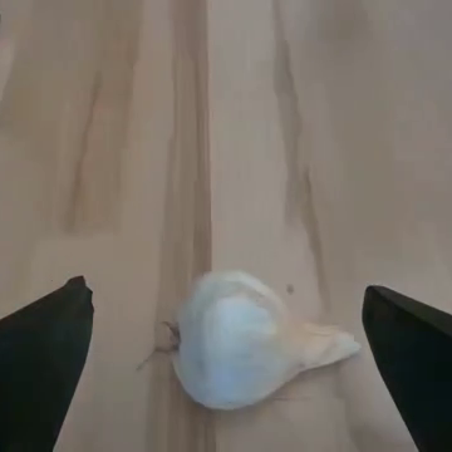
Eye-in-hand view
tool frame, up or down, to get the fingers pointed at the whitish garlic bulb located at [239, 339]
down
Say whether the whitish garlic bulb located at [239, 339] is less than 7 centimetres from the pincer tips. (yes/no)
yes
